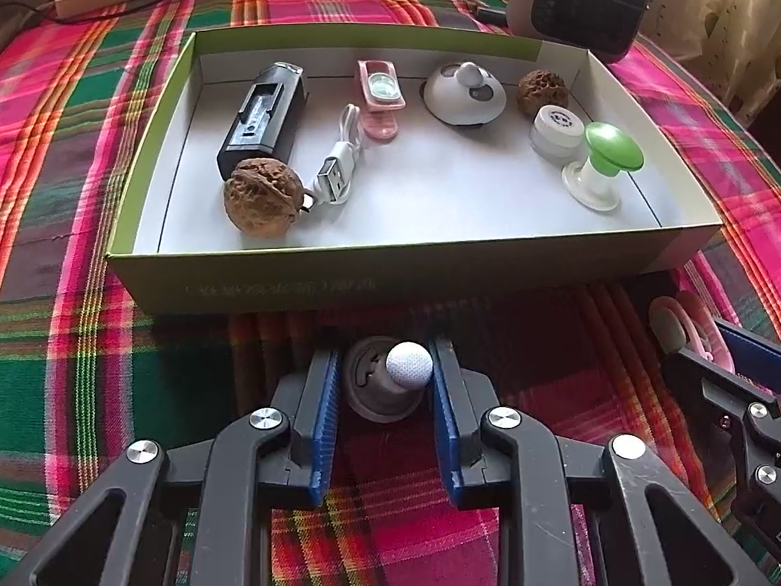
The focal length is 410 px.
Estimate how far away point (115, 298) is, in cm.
12.8
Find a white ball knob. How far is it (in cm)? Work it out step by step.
Pixel: (407, 364)
Edge pixels: (388, 353), (431, 378)
Apparent size = sqrt((431 - 388)^2 + (378 - 353)^2) = 50 px
Physical size ≈ 1.3 cm
Depth = focal length * physical size / apparent size = 410 * 1.3 / 50 = 10.7 cm
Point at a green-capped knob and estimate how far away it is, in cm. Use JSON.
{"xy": [609, 155], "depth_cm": 16.1}
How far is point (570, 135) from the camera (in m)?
0.187
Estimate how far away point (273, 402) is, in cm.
8.8
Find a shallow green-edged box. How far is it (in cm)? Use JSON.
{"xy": [383, 275], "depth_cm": 12.2}
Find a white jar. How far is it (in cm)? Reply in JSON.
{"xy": [556, 129], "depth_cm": 18.8}
